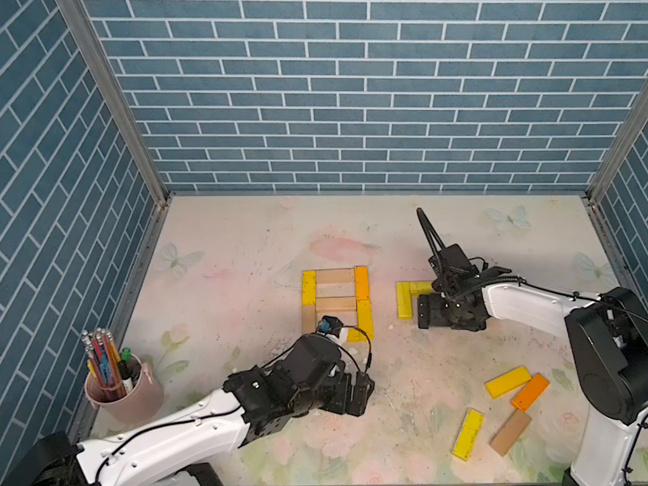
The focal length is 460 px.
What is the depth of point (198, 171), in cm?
121.6
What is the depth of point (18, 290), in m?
0.748
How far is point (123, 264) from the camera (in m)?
1.087
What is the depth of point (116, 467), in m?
0.447
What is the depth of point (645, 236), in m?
1.066
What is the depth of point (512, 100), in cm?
105.4
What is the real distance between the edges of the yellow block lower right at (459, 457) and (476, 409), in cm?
9.0
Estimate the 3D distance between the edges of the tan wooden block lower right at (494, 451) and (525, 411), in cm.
9.5
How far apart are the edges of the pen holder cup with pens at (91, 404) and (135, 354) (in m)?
0.107
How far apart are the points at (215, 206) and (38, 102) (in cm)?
48.3
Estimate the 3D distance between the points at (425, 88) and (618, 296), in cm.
64.9
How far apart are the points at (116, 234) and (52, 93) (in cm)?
34.1
